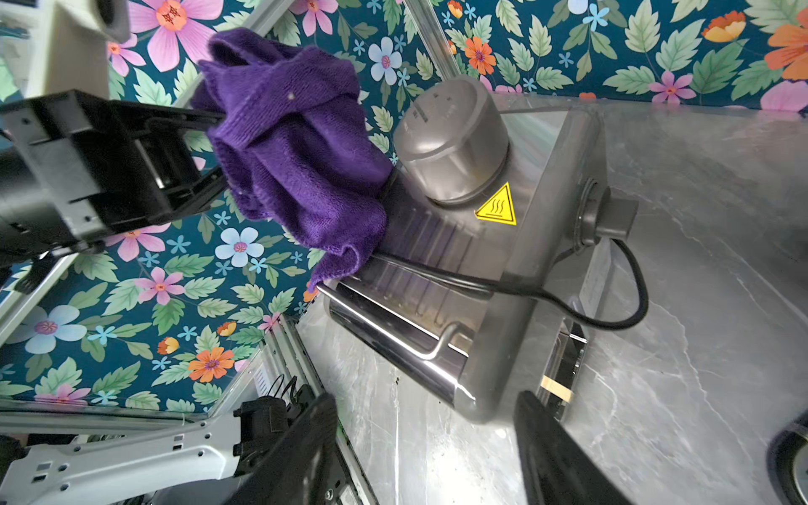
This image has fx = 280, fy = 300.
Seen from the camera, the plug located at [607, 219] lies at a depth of 18.7 cm.
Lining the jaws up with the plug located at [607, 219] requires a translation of 12.4 cm right and 1.9 cm up.
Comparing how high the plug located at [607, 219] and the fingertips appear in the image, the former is higher.
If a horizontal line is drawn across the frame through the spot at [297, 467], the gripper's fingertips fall above it.
